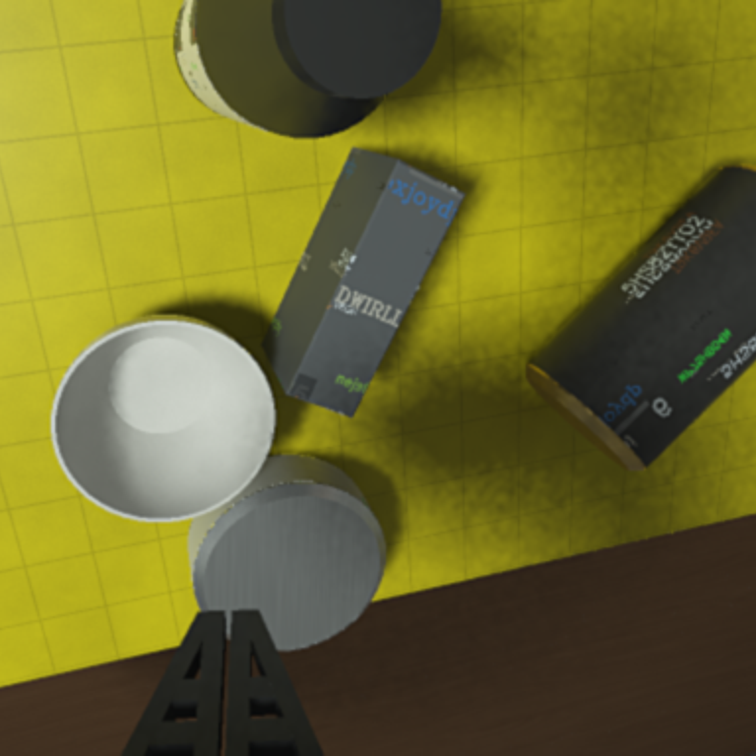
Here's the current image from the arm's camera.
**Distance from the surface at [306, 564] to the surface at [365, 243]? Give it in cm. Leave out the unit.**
14.3

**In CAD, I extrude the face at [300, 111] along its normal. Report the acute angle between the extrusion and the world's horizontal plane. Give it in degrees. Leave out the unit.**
22

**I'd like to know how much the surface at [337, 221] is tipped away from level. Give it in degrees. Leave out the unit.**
90

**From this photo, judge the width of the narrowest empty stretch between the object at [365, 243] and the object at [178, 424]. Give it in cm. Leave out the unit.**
0.4

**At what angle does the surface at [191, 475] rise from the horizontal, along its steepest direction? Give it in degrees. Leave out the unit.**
66

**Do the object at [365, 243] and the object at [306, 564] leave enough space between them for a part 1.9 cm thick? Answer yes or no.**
Yes.

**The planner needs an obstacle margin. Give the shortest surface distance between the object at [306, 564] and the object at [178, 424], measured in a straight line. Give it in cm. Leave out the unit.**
1.1

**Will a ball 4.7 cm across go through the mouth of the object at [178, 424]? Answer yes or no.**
Yes.

